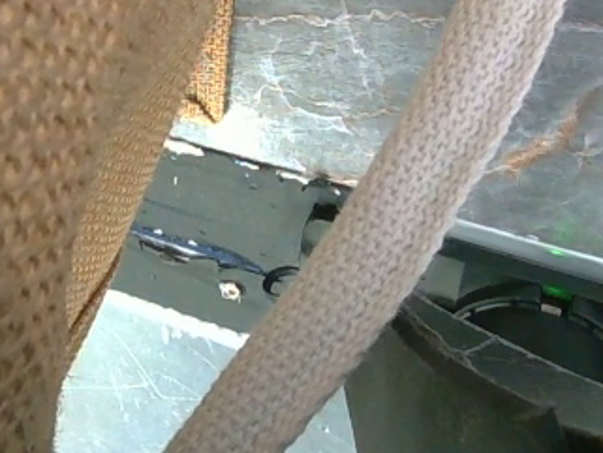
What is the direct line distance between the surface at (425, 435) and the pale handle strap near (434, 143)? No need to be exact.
4 centimetres.
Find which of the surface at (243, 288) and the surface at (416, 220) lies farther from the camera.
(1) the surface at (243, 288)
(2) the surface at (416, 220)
(1) the surface at (243, 288)
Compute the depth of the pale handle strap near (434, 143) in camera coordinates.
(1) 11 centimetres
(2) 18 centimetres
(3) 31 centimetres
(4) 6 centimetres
(1) 11 centimetres
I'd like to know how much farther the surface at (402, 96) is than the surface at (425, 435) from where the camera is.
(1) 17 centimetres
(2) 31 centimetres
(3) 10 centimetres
(1) 17 centimetres
